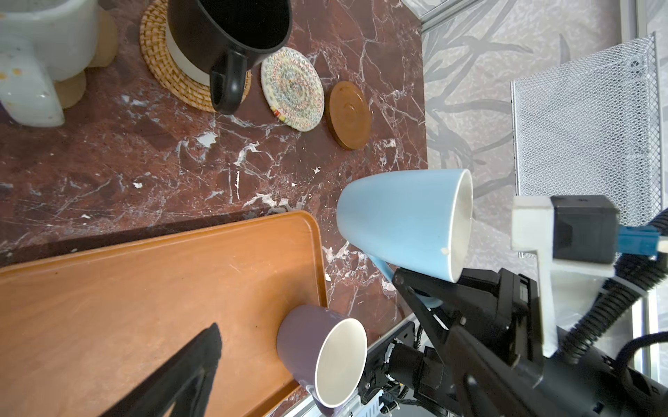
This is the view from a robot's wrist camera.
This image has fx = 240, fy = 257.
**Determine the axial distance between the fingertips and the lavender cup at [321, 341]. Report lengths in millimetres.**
Approximately 105 mm.

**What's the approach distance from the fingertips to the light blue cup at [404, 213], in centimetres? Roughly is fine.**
Approximately 9 cm.

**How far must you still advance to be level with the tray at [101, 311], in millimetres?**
Looks like 79 mm.

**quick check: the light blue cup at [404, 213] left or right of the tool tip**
It's right for the light blue cup at [404, 213].

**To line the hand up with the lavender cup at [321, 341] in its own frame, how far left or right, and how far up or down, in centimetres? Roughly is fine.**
It's 1 cm to the left and 15 cm down in the gripper's frame.

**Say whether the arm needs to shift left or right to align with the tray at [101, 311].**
Left.

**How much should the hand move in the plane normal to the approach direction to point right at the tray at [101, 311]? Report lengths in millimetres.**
To line the gripper up with the tray at [101, 311] in its own frame, it should move 191 mm to the left and 72 mm down.

